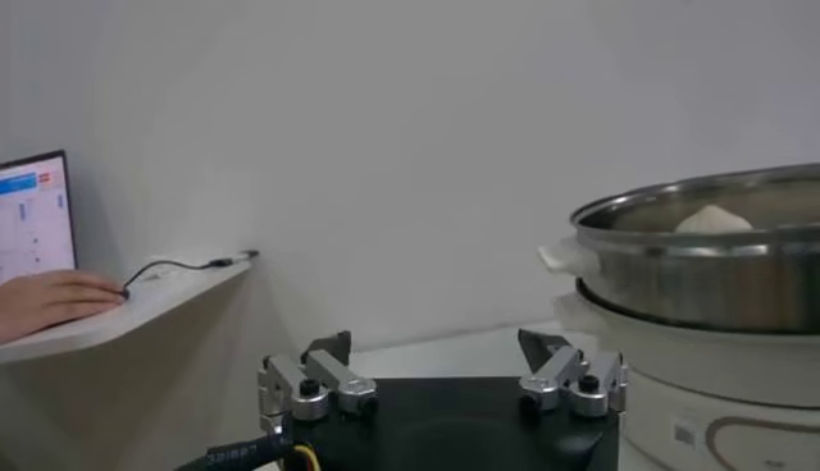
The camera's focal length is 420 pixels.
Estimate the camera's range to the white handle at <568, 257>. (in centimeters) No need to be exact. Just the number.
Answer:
39
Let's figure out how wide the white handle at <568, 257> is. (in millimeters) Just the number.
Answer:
41
